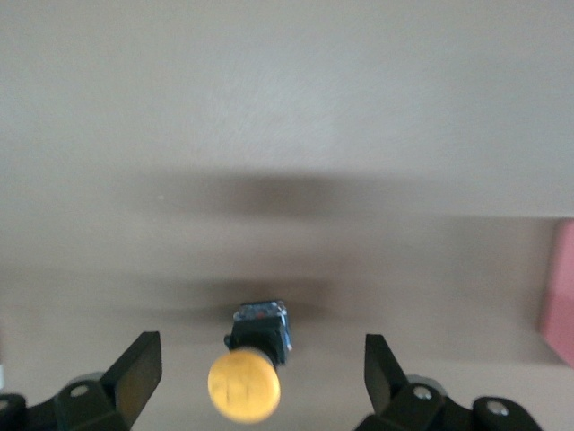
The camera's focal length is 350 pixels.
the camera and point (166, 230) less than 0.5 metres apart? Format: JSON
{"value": true}
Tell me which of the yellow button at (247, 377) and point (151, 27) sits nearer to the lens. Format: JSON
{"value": "yellow button at (247, 377)"}
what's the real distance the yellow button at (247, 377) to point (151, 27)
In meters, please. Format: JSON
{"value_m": 0.216}
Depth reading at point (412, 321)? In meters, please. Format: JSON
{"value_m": 0.251}
